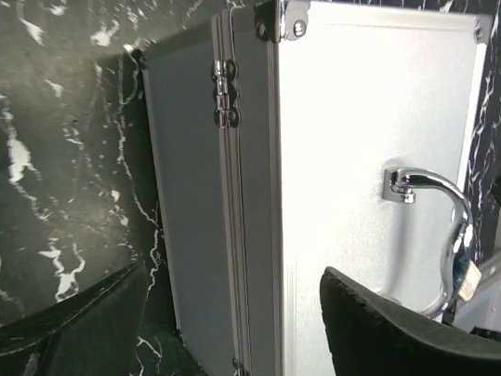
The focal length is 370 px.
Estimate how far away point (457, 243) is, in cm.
20.0
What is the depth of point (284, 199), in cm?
16.0
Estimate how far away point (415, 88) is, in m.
0.189
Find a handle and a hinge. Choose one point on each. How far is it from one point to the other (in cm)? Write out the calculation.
Handle: at (401, 181), depth ≈ 19.2 cm
Hinge: at (227, 115), depth ≈ 17.3 cm
Difference across the image ≈ 9.6 cm
Depth difference = 19.2 − 17.3 = 1.9 cm
Distance = √(difference across the image² + depth difference²) = √(9.6² + 1.9²) = 9.8 cm
